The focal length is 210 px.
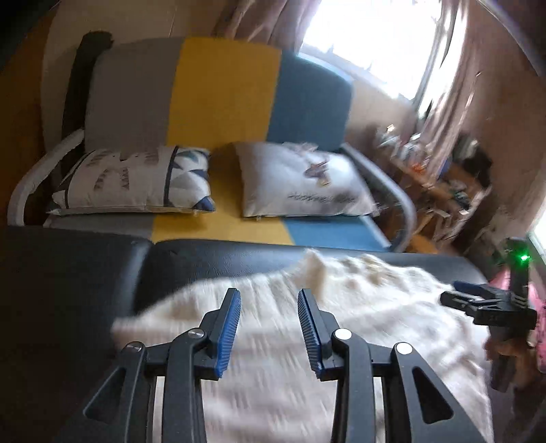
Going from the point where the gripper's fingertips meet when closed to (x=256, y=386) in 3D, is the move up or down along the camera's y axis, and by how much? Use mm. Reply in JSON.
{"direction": "down", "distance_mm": 66}

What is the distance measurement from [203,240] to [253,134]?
63.0 cm

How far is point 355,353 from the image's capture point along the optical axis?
0.063 m

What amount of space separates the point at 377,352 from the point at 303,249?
225mm

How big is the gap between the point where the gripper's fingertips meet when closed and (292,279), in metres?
0.083

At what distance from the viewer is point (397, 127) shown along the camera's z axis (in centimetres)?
116.0

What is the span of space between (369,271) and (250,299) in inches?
6.37

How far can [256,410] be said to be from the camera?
10.3cm

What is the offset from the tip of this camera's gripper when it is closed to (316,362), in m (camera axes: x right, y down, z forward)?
(0.018, 0.012, -0.063)

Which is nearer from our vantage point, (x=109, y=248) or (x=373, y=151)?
(x=109, y=248)

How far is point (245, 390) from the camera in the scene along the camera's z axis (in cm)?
11.2

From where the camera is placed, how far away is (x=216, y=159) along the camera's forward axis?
759 mm

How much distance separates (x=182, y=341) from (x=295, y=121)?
86.3 cm

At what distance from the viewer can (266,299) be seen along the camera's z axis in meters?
0.183

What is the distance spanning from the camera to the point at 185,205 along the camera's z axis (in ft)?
1.670

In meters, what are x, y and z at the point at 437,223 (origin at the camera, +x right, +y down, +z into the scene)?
(1.414, -0.119, 1.349)

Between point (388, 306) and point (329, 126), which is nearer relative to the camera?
point (388, 306)

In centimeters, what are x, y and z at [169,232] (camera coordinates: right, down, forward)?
(-25.4, -1.4, 48.9)

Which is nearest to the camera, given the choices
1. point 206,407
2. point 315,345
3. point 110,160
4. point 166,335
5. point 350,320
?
point 315,345

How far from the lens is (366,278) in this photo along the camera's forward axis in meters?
0.244

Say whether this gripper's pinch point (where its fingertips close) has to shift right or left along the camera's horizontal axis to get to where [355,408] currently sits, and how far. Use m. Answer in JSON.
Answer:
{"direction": "right", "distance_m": 0.024}

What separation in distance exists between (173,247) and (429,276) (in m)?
0.398

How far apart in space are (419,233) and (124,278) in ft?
4.914

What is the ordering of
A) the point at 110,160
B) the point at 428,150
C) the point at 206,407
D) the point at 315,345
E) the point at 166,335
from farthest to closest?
the point at 428,150
the point at 110,160
the point at 166,335
the point at 206,407
the point at 315,345

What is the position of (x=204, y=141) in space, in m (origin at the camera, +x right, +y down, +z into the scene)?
(-0.246, -0.362, 0.706)

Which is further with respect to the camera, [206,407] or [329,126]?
[329,126]

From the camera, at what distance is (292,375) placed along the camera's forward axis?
0.418 feet
